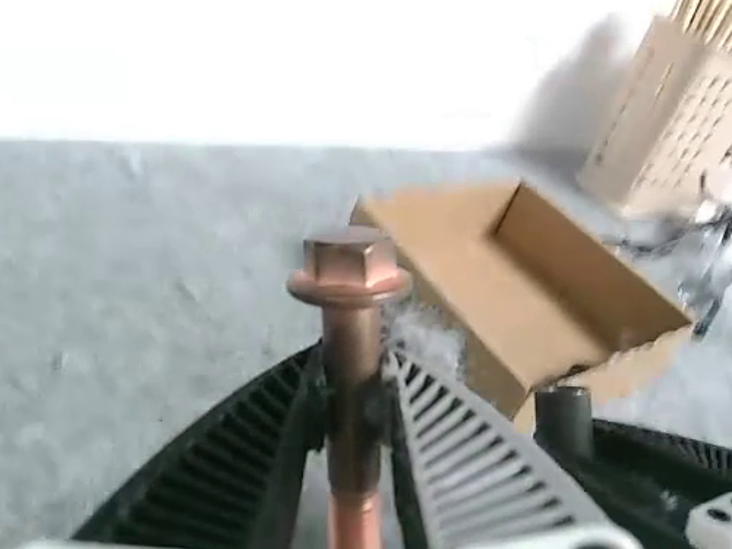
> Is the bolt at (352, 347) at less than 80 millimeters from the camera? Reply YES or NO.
NO
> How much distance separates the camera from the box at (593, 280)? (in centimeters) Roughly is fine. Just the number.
44
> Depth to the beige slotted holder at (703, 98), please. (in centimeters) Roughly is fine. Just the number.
56
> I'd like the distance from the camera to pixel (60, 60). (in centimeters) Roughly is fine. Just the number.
42
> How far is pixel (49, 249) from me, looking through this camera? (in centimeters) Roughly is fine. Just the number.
36
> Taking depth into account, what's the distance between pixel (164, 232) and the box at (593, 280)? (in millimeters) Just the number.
276
